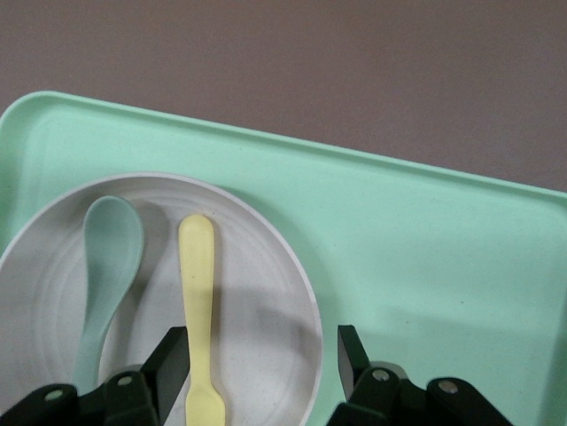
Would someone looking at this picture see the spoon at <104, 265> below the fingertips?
no
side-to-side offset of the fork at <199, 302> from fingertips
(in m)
0.04m to the left
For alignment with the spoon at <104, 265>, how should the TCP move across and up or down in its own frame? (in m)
0.10m to the left; 0.02m up
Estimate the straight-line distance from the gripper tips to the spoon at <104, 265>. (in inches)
4in
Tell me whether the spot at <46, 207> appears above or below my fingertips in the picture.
above
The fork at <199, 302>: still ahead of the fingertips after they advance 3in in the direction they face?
no
